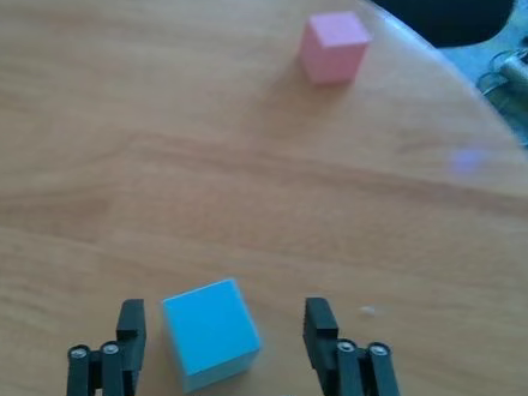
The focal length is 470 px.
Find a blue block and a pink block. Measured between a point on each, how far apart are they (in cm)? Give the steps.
Blue block: at (211, 331), depth ≈ 17.5 cm
Pink block: at (335, 45), depth ≈ 27.5 cm
Difference in the image plane ≈ 15.7 cm
Depth difference = 27.5 - 17.5 = 10.0 cm
Total distance = √(difference in the image plane² + depth difference²) = √(15.7² + 10.0²) = 18.6 cm
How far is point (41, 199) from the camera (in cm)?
24.2
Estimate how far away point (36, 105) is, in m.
0.280
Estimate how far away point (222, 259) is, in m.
0.226
